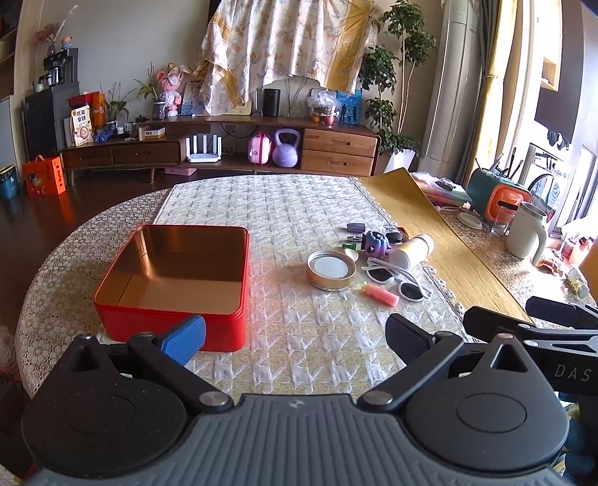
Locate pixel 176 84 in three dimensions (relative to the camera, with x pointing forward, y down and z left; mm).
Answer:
(1681, -1223, 884)

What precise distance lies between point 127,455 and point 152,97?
2.293m

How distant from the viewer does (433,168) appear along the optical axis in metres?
1.793

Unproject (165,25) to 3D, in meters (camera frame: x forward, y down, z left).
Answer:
(1.415, -1.681, 0.980)

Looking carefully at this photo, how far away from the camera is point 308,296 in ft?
1.306

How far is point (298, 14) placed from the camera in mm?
1393

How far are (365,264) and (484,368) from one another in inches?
16.62

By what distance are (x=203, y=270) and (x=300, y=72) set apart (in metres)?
1.757

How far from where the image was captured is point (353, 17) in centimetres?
144.6

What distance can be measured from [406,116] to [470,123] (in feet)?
1.571

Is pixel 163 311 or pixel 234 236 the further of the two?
pixel 234 236

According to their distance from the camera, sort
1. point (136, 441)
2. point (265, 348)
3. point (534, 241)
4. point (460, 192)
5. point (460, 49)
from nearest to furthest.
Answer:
point (136, 441)
point (265, 348)
point (534, 241)
point (460, 192)
point (460, 49)

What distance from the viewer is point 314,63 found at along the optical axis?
157.5 centimetres

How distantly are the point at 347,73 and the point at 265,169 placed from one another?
0.906 metres

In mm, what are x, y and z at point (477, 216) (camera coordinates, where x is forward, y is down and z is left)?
(736, -104, -564)

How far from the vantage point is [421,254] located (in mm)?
460

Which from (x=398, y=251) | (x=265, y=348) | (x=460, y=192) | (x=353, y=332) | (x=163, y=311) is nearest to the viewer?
(x=163, y=311)

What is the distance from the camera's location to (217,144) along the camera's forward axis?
72.85 inches

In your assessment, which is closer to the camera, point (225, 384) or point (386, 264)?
point (225, 384)

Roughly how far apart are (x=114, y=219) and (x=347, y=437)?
644 millimetres

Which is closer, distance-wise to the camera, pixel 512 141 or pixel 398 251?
pixel 398 251

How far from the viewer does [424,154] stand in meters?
1.826

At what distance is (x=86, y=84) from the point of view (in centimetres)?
158.4
